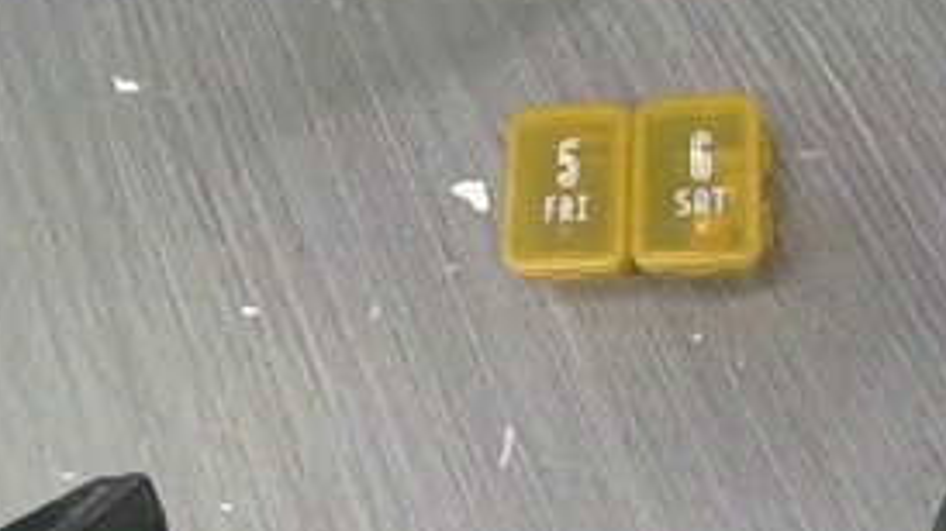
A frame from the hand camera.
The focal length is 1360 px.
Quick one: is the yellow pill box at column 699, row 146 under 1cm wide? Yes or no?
No.
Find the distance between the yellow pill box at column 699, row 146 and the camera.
30.0cm.
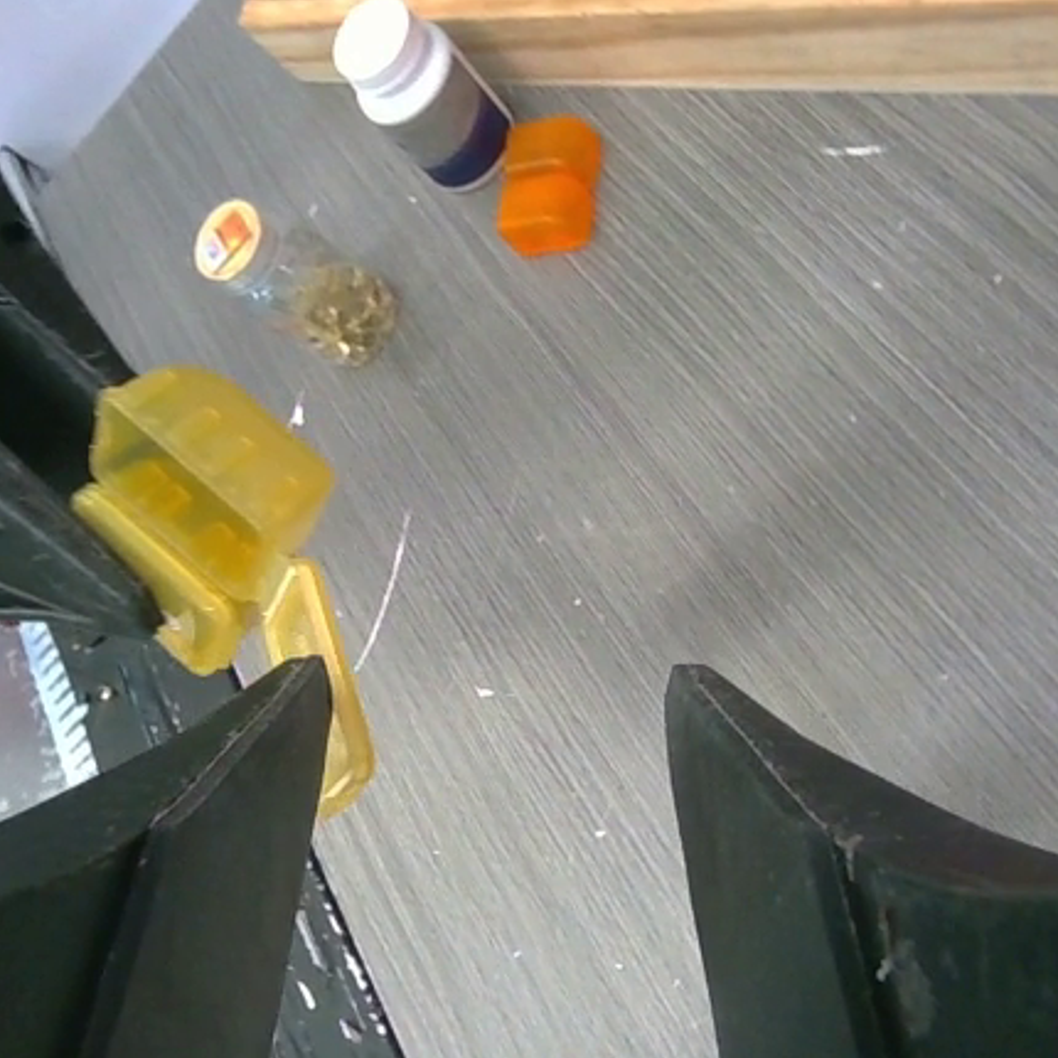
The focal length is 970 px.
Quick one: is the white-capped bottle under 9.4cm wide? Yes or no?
Yes.
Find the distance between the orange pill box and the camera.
43.3cm.
